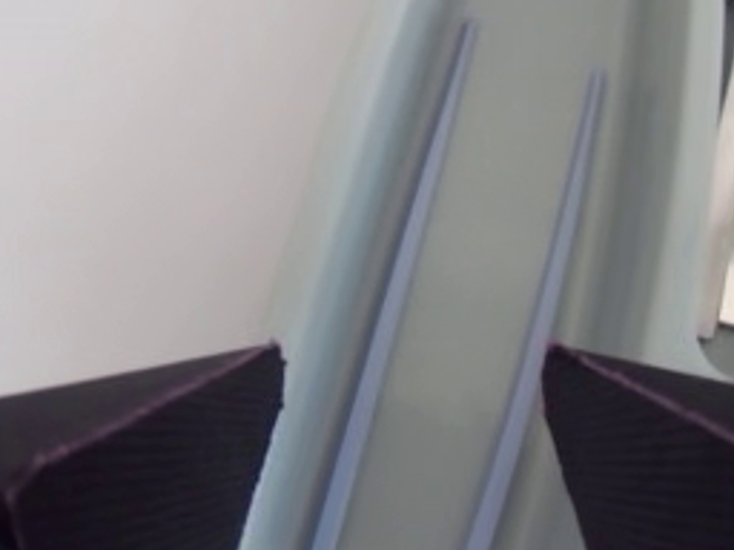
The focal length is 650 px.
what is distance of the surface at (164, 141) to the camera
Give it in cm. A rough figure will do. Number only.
21

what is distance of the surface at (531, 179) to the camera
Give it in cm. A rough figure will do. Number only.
19

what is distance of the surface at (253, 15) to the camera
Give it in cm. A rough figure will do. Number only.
22

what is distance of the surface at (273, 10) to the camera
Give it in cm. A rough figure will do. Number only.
22

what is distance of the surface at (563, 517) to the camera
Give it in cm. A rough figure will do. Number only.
15

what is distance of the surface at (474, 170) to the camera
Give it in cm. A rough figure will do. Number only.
20

